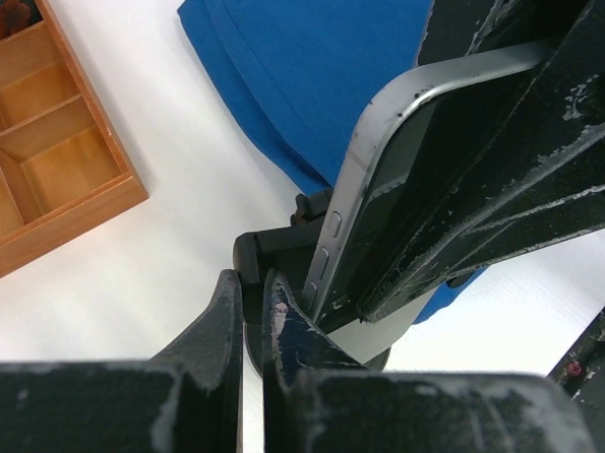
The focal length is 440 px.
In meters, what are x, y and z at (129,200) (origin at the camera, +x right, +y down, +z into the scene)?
(-0.145, -0.022, 0.355)

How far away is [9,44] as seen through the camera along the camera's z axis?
35.4 centimetres

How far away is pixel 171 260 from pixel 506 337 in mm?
276

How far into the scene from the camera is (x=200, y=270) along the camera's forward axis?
35.7cm

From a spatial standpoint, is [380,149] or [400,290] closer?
[380,149]

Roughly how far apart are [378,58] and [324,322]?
0.317 metres

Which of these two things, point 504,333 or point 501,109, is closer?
point 501,109

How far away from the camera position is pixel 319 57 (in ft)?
1.252

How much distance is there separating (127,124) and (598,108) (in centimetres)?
38.0

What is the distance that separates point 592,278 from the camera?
37.8 cm

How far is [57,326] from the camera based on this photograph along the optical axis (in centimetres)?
33.7

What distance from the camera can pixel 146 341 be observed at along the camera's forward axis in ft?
1.112

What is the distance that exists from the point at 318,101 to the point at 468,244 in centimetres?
27.9

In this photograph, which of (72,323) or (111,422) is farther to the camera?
(72,323)

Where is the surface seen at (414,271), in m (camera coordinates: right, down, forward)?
(0.028, 0.012, 0.116)

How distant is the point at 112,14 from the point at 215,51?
0.127 meters

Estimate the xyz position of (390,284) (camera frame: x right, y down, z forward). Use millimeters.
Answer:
(23, 16, 121)

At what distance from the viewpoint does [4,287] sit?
0.342 metres

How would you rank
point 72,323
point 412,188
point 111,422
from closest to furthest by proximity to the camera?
point 111,422
point 412,188
point 72,323

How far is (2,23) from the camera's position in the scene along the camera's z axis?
0.339 metres

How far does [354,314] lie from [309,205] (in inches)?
1.77

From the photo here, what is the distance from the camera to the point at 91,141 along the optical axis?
377 mm

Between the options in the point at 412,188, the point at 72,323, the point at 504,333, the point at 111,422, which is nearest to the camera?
the point at 111,422
